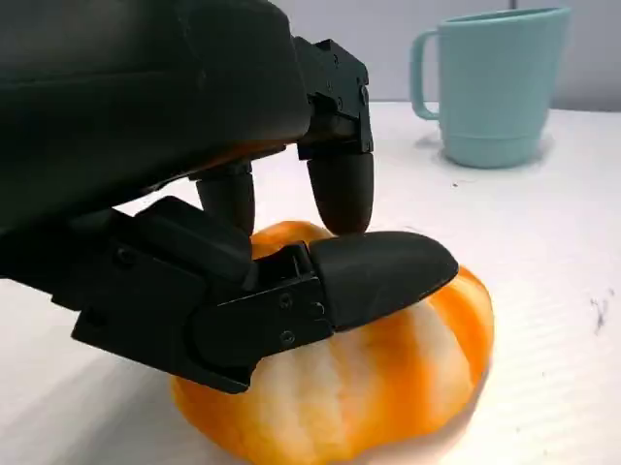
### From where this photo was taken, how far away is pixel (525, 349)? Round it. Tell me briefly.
Depth: 0.14 m.

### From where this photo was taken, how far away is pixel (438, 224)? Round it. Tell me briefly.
Depth: 0.22 m.

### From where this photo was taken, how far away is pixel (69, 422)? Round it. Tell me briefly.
Depth: 0.13 m.

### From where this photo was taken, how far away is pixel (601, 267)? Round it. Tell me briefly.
Depth: 0.17 m.

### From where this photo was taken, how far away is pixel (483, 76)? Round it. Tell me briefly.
Depth: 0.23 m.

